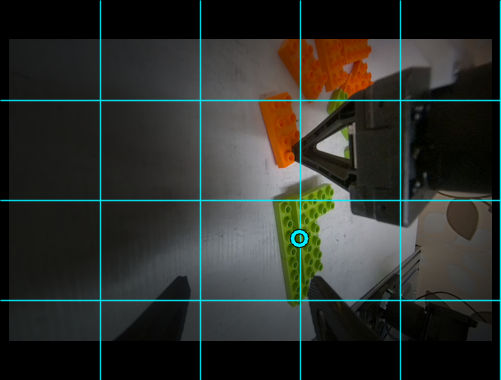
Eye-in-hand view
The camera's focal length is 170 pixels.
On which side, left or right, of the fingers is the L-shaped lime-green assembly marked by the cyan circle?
right
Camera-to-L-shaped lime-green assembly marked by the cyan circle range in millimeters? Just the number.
186
